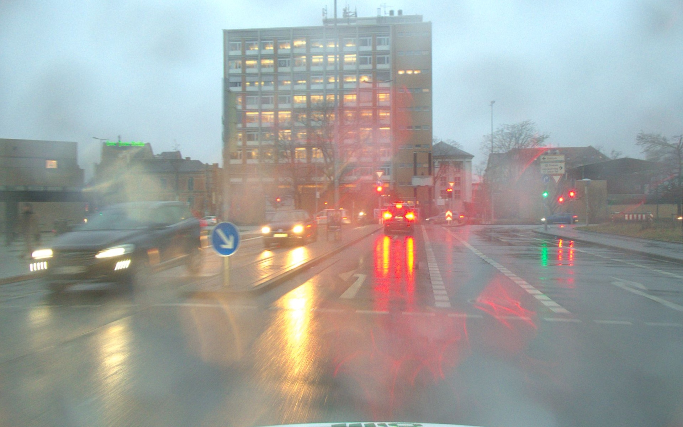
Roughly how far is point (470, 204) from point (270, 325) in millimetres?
41645

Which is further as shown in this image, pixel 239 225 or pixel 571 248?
pixel 571 248

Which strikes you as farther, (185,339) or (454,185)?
(454,185)

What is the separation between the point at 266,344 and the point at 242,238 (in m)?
1.85

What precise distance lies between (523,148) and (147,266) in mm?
36371

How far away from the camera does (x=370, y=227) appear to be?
5136 cm

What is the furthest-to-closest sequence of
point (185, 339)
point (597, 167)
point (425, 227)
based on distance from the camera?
1. point (425, 227)
2. point (597, 167)
3. point (185, 339)

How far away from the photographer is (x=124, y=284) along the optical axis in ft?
32.4

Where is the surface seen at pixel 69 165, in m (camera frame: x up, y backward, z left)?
(3.80, -51.92, 25.11)

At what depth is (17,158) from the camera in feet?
164

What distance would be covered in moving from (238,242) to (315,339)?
7.03 feet

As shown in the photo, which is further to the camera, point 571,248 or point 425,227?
point 425,227

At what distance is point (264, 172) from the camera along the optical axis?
10.4 m

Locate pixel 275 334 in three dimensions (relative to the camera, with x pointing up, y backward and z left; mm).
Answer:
(-2094, -10174, 1271)

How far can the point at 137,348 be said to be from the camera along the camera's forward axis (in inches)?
386

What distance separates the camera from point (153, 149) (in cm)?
996

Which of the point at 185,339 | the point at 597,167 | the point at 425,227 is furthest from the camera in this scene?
the point at 425,227

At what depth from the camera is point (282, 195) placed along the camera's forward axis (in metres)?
10.5

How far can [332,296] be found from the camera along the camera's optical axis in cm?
1034

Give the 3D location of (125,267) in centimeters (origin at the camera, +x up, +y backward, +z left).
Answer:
(-95, -1004, 387)

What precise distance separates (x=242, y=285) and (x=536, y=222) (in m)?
35.4

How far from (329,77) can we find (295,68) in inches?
24.7

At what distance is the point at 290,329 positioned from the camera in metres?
10.2
